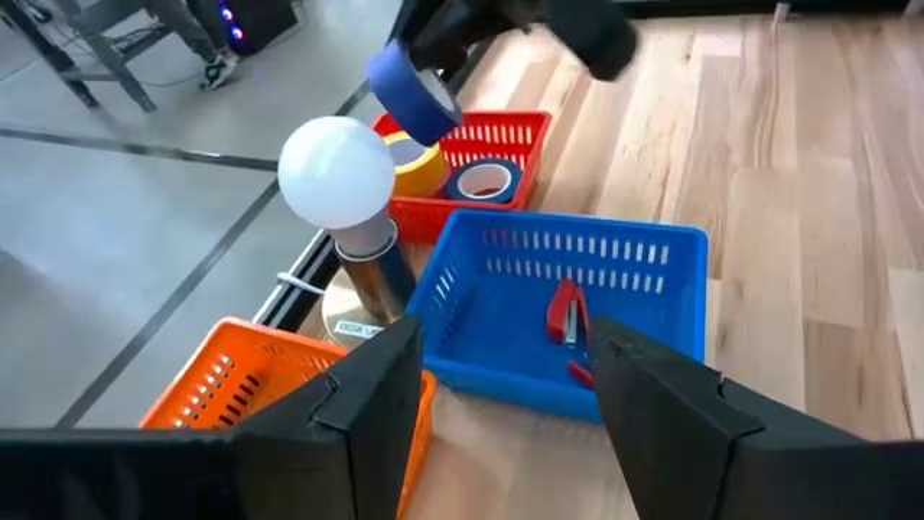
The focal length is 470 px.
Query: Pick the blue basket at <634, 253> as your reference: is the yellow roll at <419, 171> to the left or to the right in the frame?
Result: left
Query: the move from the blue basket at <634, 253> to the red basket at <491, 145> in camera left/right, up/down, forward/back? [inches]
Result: 3.2 to the left, 3.7 up and 4.5 forward
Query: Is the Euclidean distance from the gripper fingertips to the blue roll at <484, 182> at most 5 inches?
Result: no
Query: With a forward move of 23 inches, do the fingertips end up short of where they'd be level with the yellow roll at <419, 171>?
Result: no
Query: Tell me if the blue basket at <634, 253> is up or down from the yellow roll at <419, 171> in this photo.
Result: down
